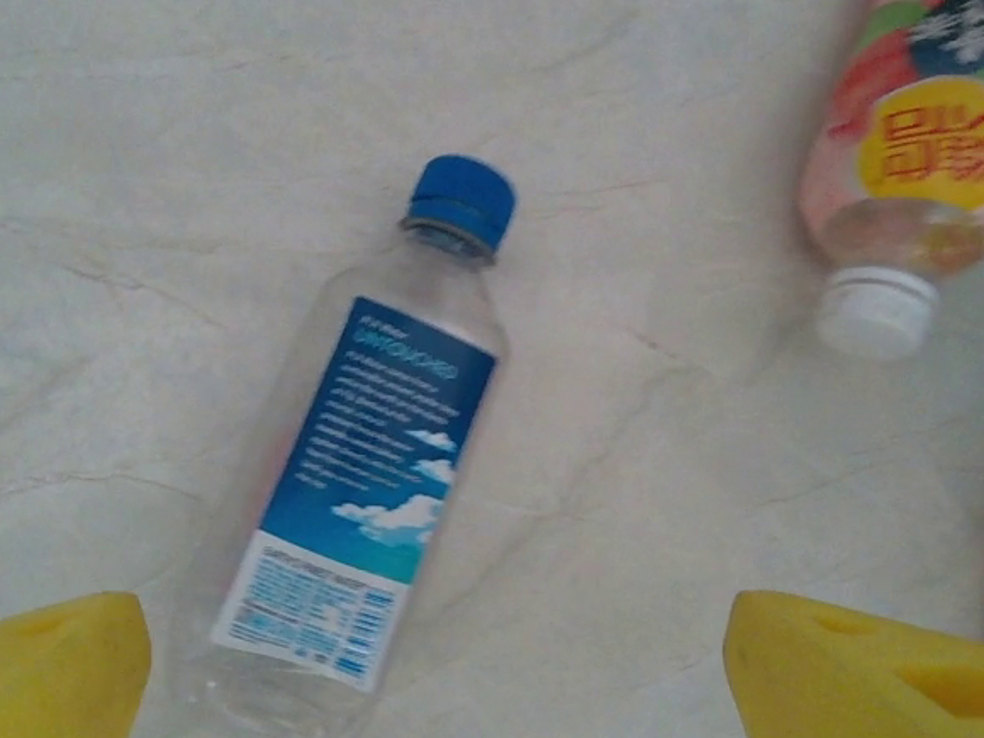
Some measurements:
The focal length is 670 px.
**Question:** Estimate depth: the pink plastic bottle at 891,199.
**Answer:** 207mm

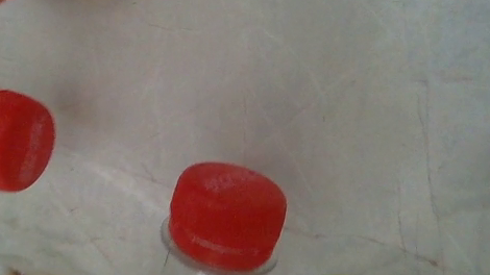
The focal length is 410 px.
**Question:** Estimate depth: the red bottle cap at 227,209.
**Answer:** 99mm

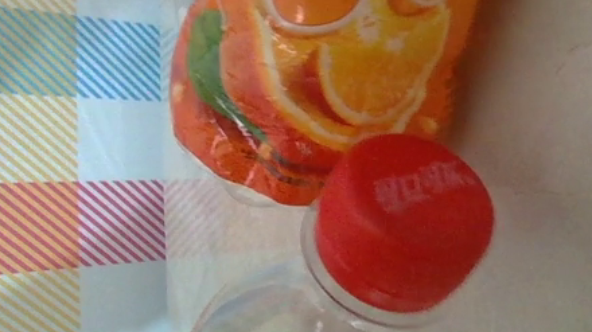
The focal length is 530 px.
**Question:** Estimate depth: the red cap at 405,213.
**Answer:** 84mm

